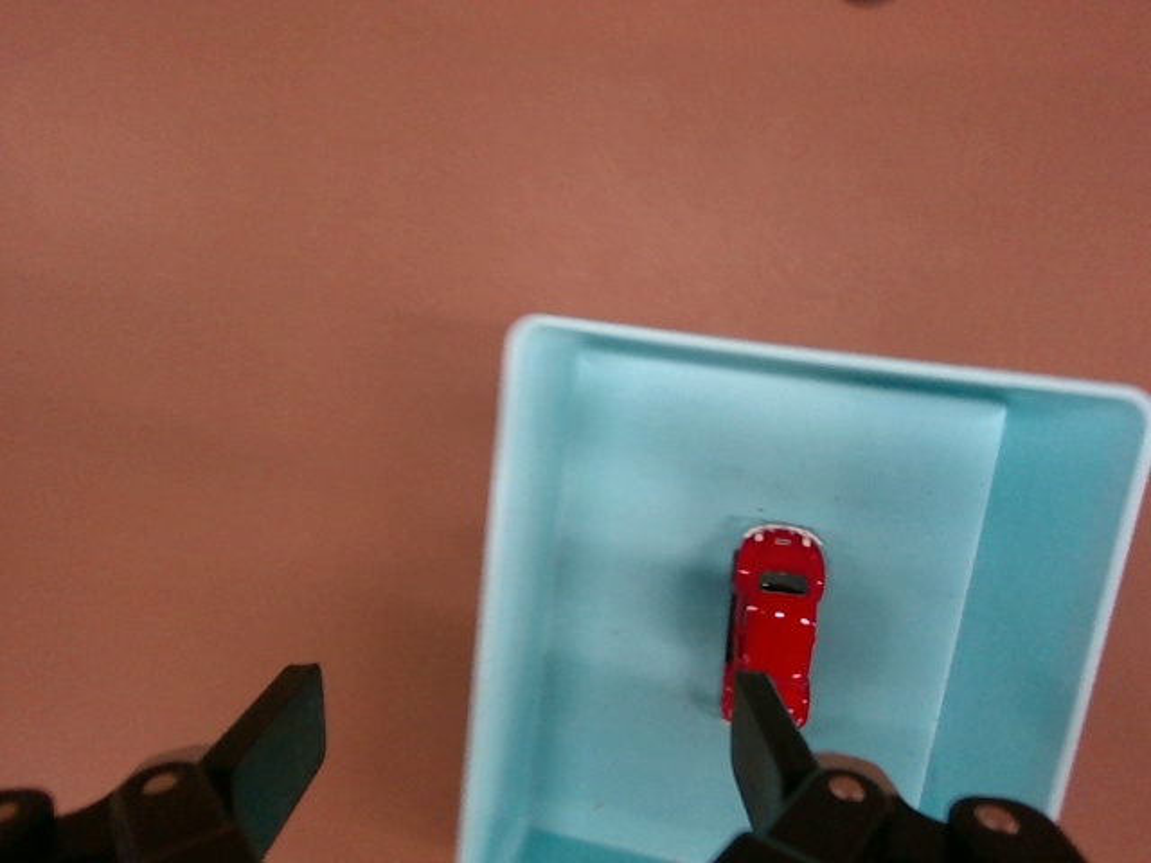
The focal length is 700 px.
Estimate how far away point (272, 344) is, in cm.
41.4
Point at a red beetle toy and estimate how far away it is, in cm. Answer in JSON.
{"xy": [774, 617], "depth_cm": 34.4}
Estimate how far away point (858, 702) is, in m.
0.38
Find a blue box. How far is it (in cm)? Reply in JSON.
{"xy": [522, 594], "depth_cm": 35.3}
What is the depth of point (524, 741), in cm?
39.7
